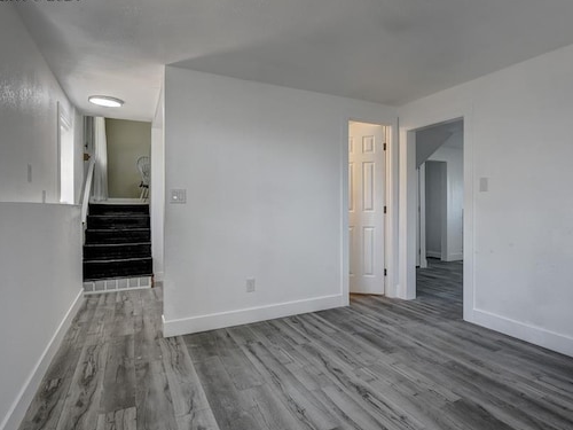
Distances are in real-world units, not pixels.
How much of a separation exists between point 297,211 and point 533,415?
7.90ft

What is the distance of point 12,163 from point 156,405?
1708 mm

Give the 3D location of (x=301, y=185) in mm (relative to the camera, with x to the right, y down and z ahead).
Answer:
(174, -322, 3479)

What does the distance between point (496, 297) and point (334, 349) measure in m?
1.58

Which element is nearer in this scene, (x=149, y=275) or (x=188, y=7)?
(x=188, y=7)

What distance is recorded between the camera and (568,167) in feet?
7.65

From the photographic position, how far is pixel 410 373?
2.17 m

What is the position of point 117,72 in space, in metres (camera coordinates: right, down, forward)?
(-1.54, -1.30, 3.07)

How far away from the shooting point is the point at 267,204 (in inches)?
131

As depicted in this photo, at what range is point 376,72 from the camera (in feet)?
9.53

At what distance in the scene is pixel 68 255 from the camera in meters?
3.35

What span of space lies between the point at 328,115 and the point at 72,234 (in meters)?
3.00

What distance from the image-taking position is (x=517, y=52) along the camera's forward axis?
242 centimetres

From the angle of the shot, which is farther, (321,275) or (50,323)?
(321,275)

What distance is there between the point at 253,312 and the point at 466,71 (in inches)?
118

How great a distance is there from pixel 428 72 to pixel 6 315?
11.1ft

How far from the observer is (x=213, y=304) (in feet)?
10.2

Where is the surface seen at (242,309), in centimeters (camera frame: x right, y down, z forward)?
(-42, 90, 321)

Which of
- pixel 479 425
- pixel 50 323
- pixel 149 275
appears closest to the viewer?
pixel 479 425

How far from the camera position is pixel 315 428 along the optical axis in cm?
167

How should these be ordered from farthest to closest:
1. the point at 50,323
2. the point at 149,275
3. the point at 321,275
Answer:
the point at 149,275 > the point at 321,275 > the point at 50,323

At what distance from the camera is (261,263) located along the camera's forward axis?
130 inches

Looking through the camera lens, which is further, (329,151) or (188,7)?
(329,151)
